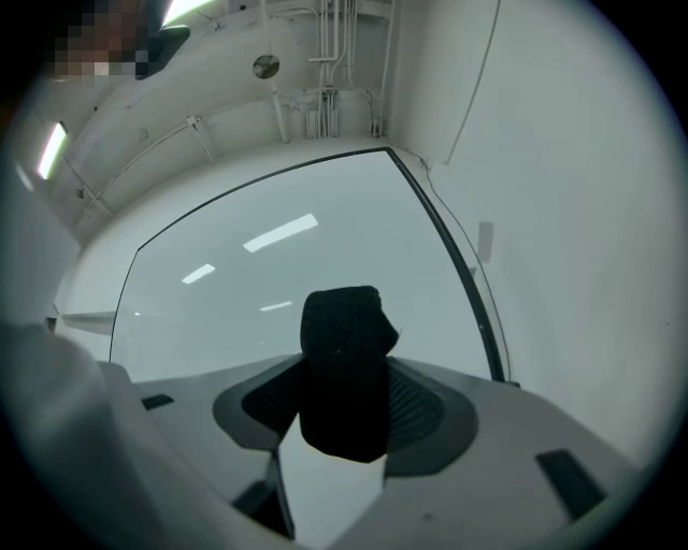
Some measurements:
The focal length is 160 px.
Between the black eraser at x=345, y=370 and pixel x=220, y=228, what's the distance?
41.7 cm

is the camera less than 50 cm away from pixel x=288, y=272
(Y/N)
Y

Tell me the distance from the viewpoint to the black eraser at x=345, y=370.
9.6 cm

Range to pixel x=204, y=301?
24.4 cm

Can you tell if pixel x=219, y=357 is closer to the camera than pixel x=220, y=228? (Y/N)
Y

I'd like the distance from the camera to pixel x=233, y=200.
37.5 cm

